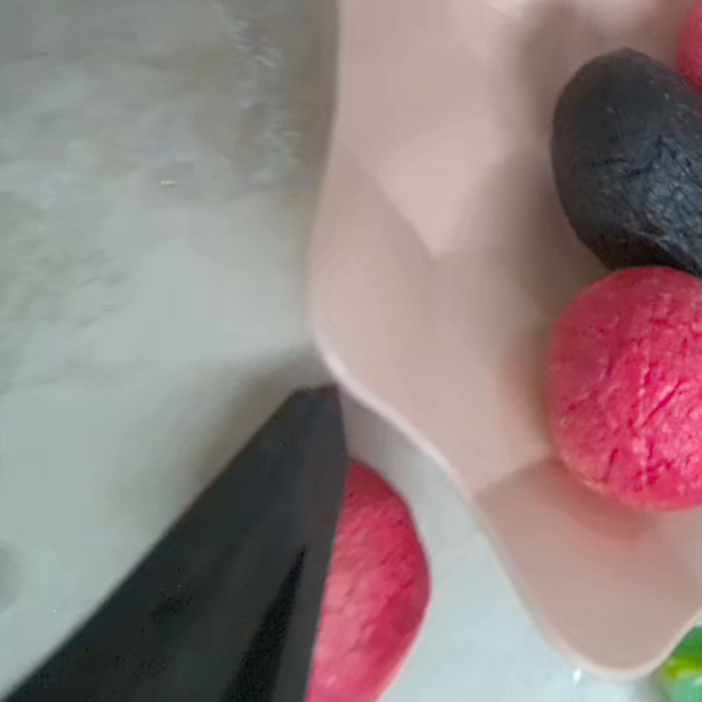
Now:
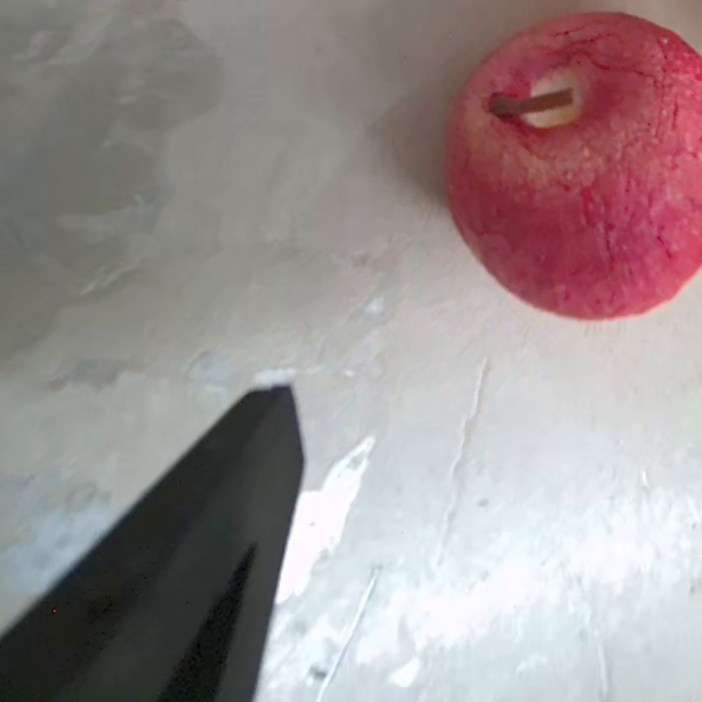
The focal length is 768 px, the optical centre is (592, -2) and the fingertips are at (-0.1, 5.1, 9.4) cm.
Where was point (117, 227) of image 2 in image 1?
out of view
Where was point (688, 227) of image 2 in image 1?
[343, 669]
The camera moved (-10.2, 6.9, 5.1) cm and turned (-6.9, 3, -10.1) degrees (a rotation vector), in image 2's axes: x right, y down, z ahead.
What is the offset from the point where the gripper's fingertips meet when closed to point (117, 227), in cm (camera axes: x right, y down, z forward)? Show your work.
Match in image 1: out of view, so can't triangulate
Depth ~ 13.5 cm
Right of the camera ~ -8.3 cm
Down from the camera ~ 3.8 cm
Offset = (right, down, depth) - fingertips = (-8.3, 3.8, 13.5) - (-0.1, 5.1, 9.4) = (-8.2, -1.3, 4.1) cm
Would closing now pinch that exact spot? no
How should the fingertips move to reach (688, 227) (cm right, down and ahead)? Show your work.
Match in image 1: (343, 669)
Lens distortion: small
Corrected for the turn = (343, 669) rotated by (6.9, -3, 10.1) degrees = (222, 481)
Disparity in x = 222 - 688 = -466 px
Pixels from centre = 222 - 592 = -370 px
Depth = (focal length * move right - pixels from centre * move ahead) / disparity = (768 * (-10.2) - (-370) * 5.1) / (-466) = (-7833.6 - (-1887)) / (-466) = -5946.6 / (-466) = 12.8 cm
Right of the camera ~ 1.6 cm
Down from the camera ~ 3.6 cm
Offset = (right, down, depth) - fingertips = (1.6, 3.6, 12.8) - (-0.1, 5.1, 9.4) = (1.7, -1.5, 3.4) cm
Would closing now pinch that exact spot? no
